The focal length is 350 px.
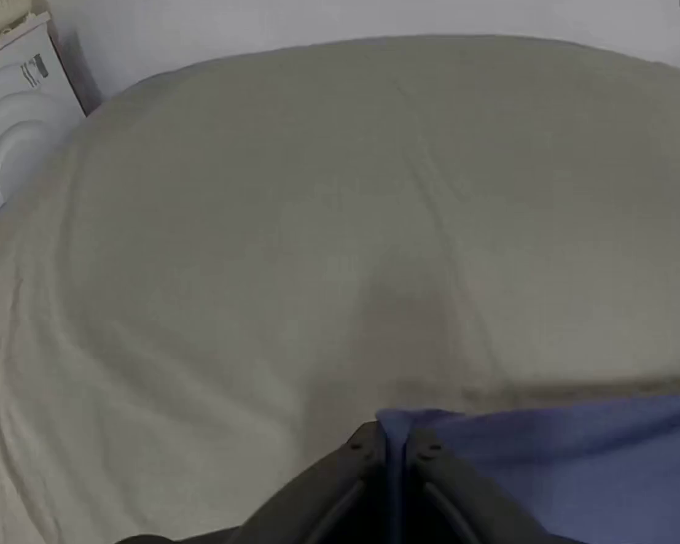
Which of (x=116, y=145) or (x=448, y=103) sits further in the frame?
(x=116, y=145)

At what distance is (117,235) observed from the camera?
0.30 m

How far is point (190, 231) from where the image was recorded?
27.1cm

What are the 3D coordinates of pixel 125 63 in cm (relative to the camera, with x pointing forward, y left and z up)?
(78.3, 64.7, 59.4)

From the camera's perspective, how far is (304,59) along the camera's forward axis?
0.57 m

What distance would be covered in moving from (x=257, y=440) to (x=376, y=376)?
6.8cm

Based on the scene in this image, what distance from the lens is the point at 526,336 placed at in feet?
0.52

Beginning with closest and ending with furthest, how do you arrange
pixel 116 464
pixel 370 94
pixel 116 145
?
pixel 116 464 → pixel 370 94 → pixel 116 145

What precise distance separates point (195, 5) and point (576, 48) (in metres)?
0.87

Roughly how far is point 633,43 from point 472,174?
76.4 centimetres

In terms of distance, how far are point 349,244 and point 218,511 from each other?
172 mm

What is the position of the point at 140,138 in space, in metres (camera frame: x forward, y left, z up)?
(0.461, 0.311, 0.201)

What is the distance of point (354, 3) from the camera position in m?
0.62

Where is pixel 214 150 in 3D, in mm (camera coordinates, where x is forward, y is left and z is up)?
(360, 142, 133)

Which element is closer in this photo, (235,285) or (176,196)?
(235,285)

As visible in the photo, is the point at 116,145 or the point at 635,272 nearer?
the point at 635,272

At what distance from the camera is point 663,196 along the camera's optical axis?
7.86 inches

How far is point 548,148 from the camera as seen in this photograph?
260 mm

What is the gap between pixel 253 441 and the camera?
15.7 centimetres

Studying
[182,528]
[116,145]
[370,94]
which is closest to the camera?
[182,528]

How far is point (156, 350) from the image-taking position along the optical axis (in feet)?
0.67

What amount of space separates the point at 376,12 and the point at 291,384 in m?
0.77

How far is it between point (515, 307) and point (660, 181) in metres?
0.21
